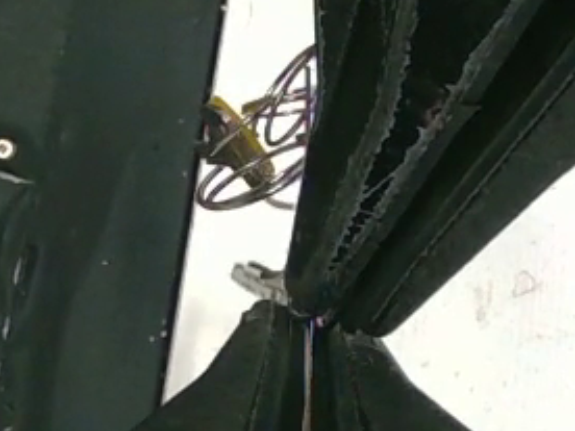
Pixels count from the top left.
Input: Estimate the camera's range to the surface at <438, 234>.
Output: It's about 10.7 centimeters away.
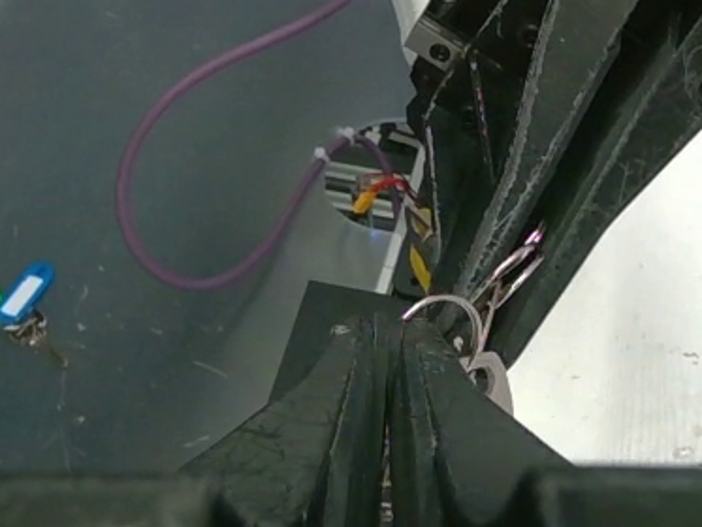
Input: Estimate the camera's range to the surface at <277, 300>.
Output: It's about 53.6 centimeters away.
